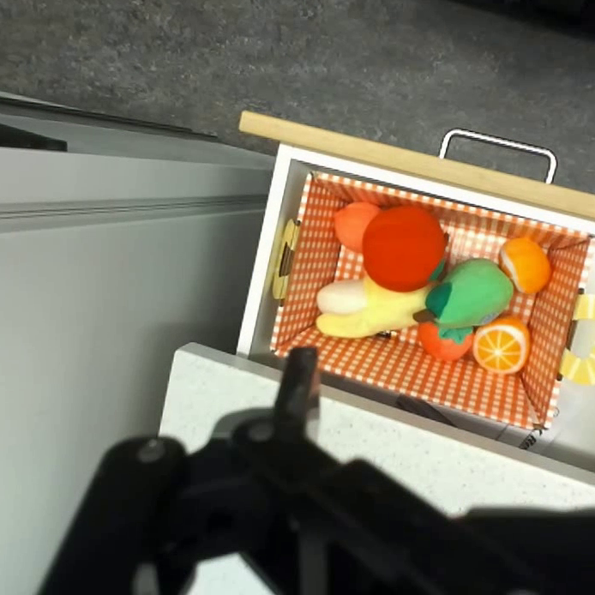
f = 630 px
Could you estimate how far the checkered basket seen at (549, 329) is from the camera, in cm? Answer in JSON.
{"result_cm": 58.5}
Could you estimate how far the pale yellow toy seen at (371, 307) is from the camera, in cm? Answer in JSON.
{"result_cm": 62.6}
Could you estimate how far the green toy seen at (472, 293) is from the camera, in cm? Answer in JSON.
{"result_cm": 58.8}
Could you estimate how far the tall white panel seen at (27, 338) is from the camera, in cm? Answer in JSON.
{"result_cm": 48.5}
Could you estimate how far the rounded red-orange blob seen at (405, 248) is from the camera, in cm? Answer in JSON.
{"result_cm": 57.0}
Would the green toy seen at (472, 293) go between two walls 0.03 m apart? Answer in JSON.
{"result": false}
